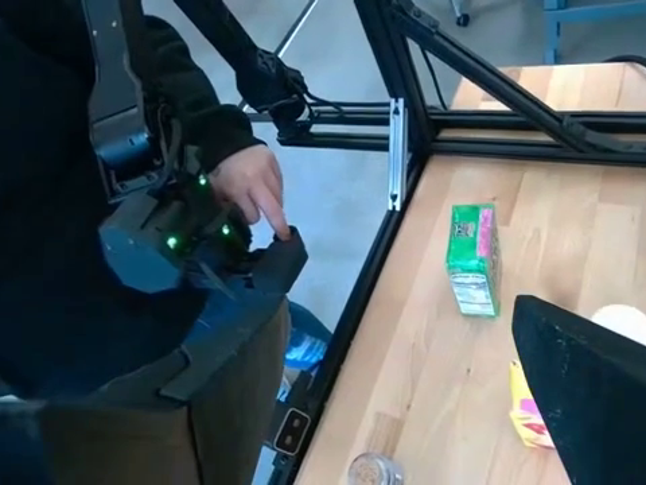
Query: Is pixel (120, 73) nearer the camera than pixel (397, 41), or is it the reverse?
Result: pixel (120, 73)
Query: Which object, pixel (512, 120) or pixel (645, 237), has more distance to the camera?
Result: pixel (512, 120)
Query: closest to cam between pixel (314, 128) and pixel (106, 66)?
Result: pixel (106, 66)
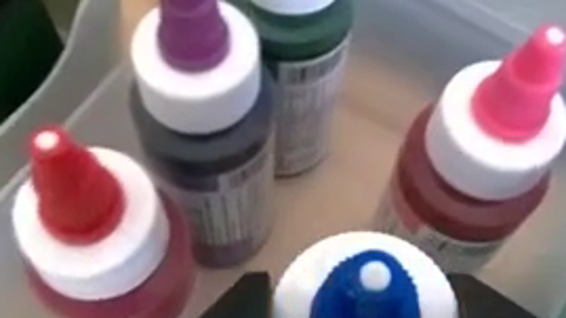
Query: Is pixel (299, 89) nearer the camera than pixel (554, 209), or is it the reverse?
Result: pixel (299, 89)
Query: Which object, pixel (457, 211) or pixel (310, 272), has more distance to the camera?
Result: pixel (457, 211)
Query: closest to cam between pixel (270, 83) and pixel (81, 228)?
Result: pixel (81, 228)
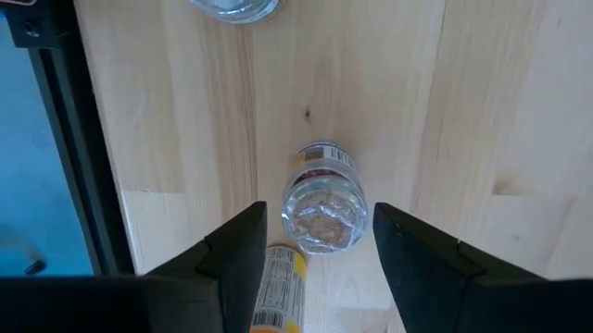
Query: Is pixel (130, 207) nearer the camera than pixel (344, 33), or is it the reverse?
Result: pixel (344, 33)
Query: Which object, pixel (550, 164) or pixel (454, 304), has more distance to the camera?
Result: pixel (550, 164)
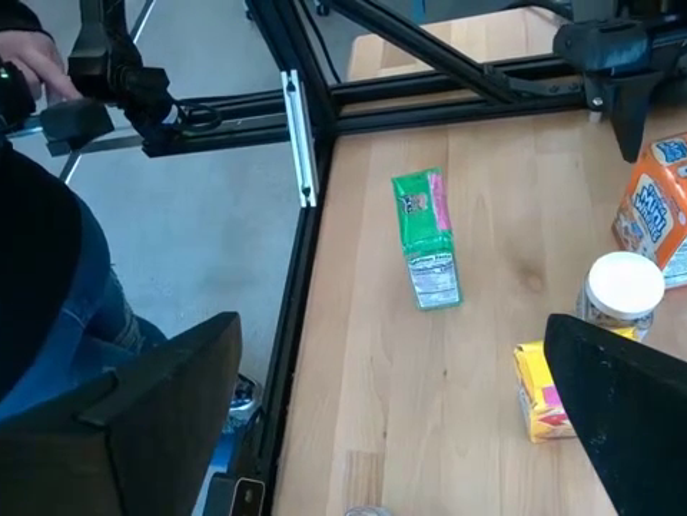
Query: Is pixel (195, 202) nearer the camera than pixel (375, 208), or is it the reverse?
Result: pixel (375, 208)
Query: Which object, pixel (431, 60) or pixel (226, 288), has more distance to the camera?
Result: pixel (226, 288)
